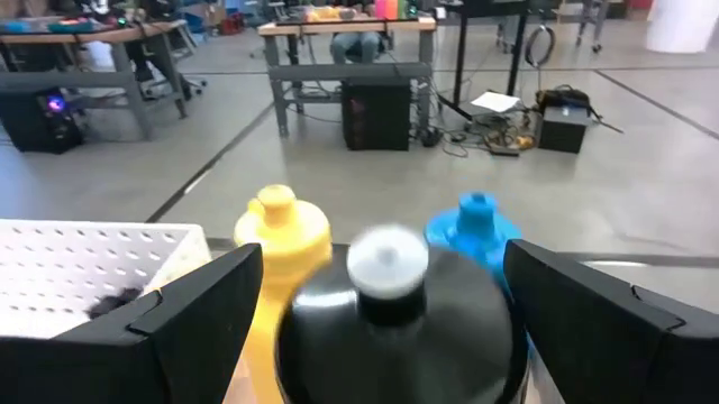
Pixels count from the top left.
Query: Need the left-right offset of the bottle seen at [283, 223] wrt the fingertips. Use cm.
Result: left by 4.7 cm
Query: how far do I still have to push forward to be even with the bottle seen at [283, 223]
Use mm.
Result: approximately 67 mm
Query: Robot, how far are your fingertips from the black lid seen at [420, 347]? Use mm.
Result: approximately 29 mm
